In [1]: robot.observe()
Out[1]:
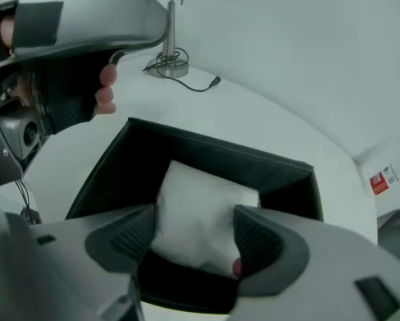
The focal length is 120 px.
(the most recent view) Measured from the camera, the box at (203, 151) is 4.4 inches away.
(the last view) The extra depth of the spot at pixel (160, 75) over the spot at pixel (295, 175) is 8.4 inches.
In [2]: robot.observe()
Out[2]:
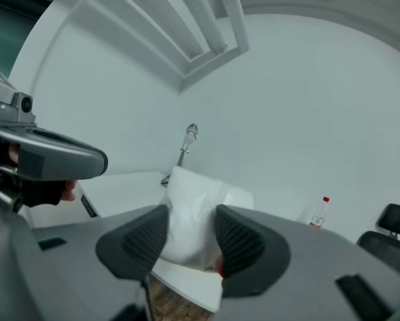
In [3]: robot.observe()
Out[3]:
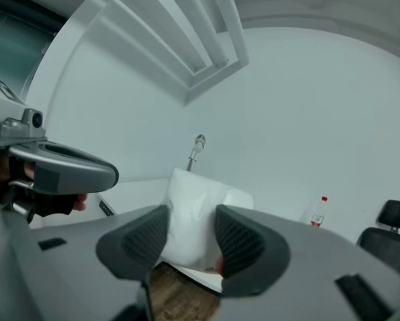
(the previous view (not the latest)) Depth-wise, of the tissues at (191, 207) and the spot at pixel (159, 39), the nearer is the tissues at (191, 207).
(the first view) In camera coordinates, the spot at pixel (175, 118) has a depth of 9.9 inches.
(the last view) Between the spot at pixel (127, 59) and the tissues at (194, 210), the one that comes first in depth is the tissues at (194, 210).
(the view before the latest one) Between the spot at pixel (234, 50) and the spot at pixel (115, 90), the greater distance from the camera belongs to the spot at pixel (234, 50).
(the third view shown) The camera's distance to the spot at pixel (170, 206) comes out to 4.5 inches.
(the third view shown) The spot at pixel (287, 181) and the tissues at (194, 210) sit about 31.7 inches from each other.
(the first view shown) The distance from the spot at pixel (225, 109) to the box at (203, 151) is 9.0 inches.
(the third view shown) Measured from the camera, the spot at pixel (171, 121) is 38.5 inches away.
